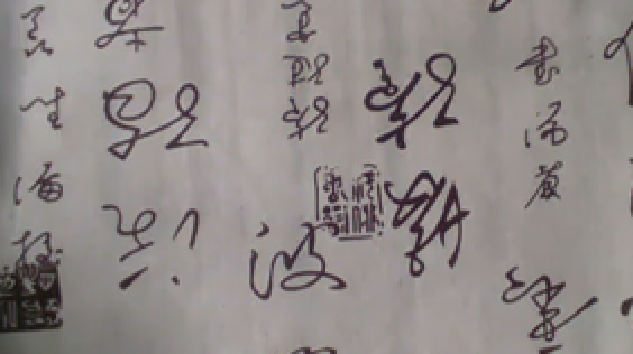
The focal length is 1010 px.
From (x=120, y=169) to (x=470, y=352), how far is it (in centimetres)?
16.5

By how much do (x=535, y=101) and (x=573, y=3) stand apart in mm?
45

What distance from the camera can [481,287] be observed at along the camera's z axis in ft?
1.381

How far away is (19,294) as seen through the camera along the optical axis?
0.432 metres

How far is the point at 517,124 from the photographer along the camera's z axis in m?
0.419

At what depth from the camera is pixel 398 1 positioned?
0.423 m

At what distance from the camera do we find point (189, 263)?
42.8cm

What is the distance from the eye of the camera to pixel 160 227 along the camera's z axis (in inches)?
16.88

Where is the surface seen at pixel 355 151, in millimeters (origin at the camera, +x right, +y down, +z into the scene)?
(16, -11, 424)

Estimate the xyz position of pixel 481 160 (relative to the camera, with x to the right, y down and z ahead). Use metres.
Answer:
(0.069, -0.007, 0.421)

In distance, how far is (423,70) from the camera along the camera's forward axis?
0.422 meters

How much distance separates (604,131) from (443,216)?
0.251 feet

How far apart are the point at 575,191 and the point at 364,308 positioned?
101 mm

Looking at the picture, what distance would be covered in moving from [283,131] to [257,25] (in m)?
0.046

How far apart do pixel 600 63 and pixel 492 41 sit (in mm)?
46

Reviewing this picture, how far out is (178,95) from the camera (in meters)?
0.429

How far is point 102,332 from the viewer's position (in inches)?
16.97

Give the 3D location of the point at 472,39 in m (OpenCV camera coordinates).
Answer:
(0.065, -0.058, 0.421)
